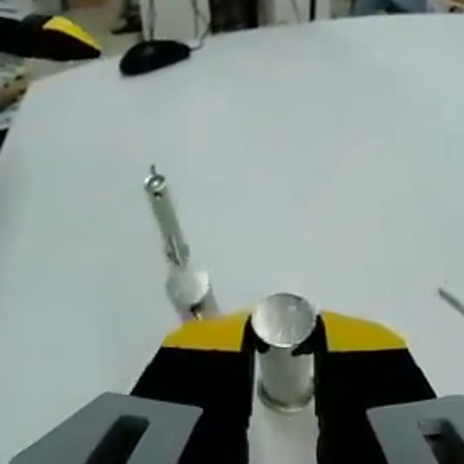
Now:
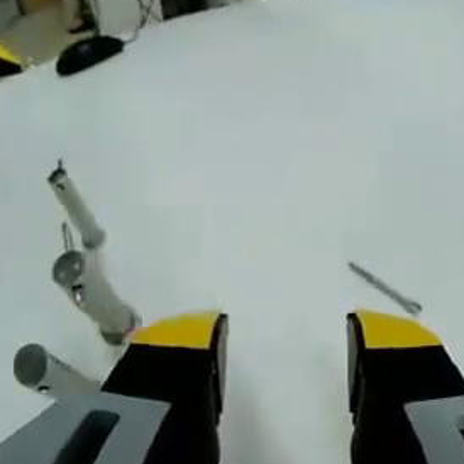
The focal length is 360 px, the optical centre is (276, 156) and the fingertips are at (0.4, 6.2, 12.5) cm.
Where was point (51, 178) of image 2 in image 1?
[148, 185]
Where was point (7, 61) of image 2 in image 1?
[81, 42]
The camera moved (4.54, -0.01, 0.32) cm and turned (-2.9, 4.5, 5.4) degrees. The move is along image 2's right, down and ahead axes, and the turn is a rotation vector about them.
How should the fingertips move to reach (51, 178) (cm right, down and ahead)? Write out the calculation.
In image 1: (148, 185)
Lens distortion: too large to triangulate
Estimated depth ≈ 18.2 cm
Right of the camera ≈ -13.2 cm
Down from the camera ≈ 1.3 cm
From the fingertips = (right, down, depth) − fingertips = (-13.2, 1.3, 18.2) − (0.4, 6.2, 12.5) = (-13.6, -4.9, 5.7) cm
Between the fingers? no
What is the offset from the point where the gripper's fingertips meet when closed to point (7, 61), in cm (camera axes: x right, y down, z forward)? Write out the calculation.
In image 1: (81, 42)
Lens distortion: too large to triangulate
Estimated depth ≈ 19.6 cm
Right of the camera ≈ -19.1 cm
Down from the camera ≈ -6.7 cm
From the fingertips = (right, down, depth) − fingertips = (-19.1, -6.7, 19.6) − (0.4, 6.2, 12.5) = (-19.5, -12.9, 7.1) cm
Between the fingers? no
